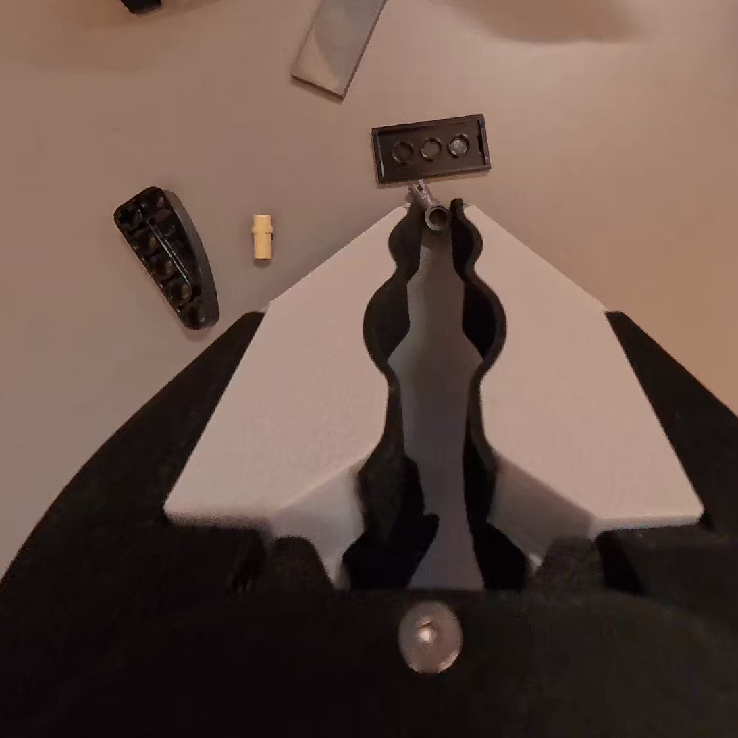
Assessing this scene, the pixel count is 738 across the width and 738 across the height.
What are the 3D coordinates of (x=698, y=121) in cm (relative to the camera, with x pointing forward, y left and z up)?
(13.6, -9.6, 7.2)

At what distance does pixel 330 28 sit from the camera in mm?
139

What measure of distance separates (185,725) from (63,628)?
0.73 inches

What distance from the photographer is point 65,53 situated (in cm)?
15.0

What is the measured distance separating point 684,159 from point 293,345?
0.13 meters

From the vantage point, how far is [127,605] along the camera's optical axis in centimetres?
6.4

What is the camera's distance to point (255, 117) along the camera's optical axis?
149 millimetres

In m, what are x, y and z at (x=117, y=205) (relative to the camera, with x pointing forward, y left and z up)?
(0.157, 0.070, 0.048)

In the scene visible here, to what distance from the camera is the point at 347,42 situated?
14.0cm

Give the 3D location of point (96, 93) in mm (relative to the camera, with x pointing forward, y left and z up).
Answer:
(152, 77, 80)

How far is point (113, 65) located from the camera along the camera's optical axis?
0.15 metres

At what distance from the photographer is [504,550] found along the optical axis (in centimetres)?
16.3

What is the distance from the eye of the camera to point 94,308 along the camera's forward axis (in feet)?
0.53

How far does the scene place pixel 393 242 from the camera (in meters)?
0.11

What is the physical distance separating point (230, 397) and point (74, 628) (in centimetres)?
3.0
